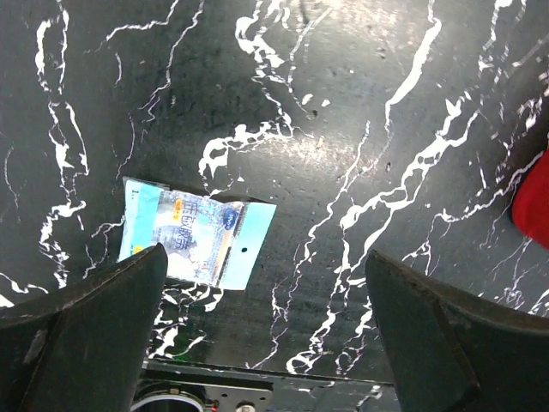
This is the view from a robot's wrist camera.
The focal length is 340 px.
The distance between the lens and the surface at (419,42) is 7.4 in.
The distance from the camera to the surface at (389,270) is 4.6 in.
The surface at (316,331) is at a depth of 12.0 in.
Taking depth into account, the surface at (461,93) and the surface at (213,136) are 6.1 in apart.
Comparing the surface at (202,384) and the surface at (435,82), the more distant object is the surface at (202,384).
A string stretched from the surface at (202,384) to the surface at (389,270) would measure 11.1 in.
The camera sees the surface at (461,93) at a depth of 8.1 in.
